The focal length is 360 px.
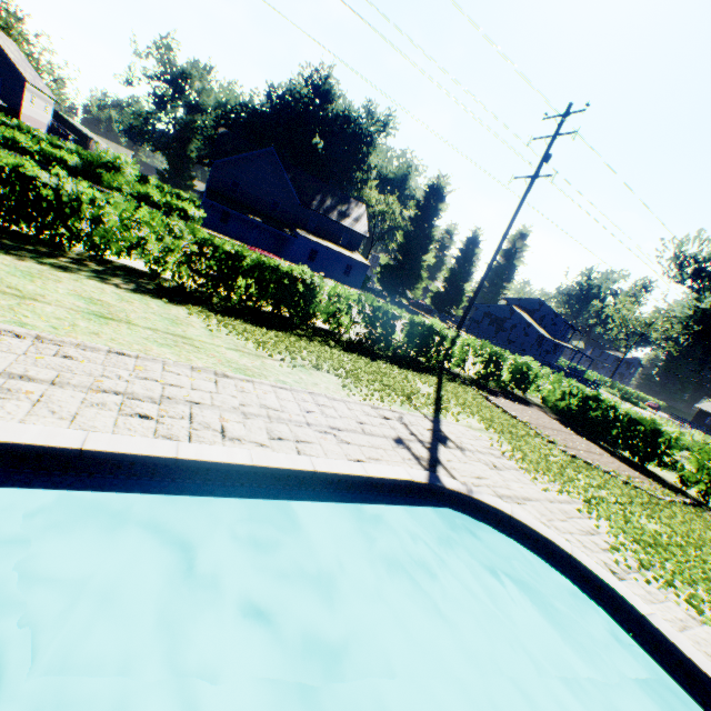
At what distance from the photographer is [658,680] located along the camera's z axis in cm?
441

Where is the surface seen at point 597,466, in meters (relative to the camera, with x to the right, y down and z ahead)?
(7.24, 3.31, 10.66)

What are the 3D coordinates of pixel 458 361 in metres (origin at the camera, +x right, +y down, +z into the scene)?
(4.40, 0.26, 15.21)

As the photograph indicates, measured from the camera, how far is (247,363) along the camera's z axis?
719 centimetres

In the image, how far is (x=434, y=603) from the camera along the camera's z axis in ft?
20.6

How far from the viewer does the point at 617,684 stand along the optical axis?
4.72m

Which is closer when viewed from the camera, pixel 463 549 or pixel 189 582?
pixel 189 582

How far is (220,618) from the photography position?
5.04 m

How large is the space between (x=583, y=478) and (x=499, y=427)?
2.34 metres

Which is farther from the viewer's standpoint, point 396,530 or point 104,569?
point 396,530

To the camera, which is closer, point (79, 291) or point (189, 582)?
point (189, 582)

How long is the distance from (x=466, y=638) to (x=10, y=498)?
688 centimetres

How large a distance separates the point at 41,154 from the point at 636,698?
30.9 meters

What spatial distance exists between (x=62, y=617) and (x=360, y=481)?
376 cm

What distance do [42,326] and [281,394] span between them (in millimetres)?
3700

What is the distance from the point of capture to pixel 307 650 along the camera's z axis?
5535mm

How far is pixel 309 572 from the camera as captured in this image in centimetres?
541

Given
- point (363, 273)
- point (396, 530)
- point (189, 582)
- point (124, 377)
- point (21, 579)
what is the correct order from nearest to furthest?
point (21, 579)
point (189, 582)
point (124, 377)
point (396, 530)
point (363, 273)

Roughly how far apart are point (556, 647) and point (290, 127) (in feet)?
210

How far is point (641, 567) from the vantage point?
593 centimetres

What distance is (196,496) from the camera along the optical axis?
4.13 metres

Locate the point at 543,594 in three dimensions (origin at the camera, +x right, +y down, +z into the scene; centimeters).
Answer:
(294, 374, 555)

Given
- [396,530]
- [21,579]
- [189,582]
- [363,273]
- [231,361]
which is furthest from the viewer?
[363,273]
